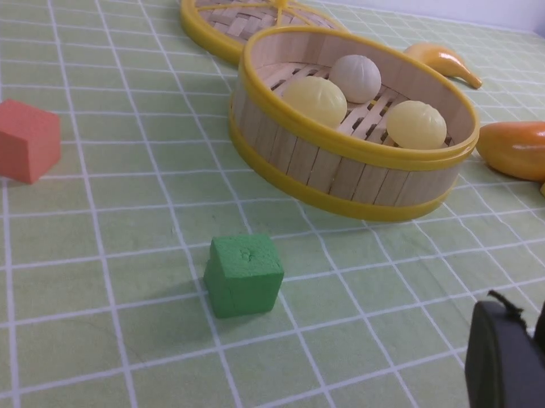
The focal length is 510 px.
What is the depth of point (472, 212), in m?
0.452
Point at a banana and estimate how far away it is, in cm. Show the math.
Position in the image: (435, 55)
Opposite edges: (415, 44), (482, 82)
Size in the image = sqrt((482 - 415)**2 + (82 - 44)**2) = 77 px
Real size ~ 10.8 cm
Distance from the camera = focal length * real size / size in the image = 510 * 10.8 / 77 = 71.5 cm
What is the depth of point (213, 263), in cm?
28.9
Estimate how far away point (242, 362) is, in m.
0.272
